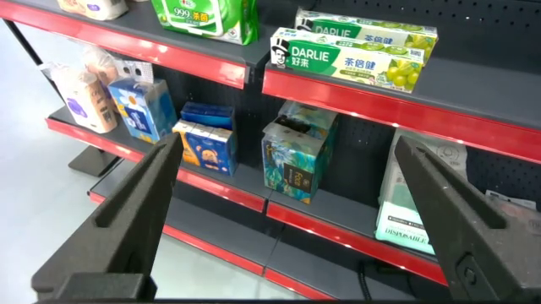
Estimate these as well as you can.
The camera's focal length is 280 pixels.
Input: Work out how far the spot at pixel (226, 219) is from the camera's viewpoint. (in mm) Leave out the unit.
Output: 1242
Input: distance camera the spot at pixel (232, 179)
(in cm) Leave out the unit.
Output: 83.6
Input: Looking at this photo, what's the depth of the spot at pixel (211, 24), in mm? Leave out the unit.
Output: 481
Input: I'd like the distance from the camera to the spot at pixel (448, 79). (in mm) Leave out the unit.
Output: 414
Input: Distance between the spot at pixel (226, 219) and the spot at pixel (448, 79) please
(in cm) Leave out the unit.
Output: 102.4
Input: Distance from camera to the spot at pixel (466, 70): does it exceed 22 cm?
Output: yes
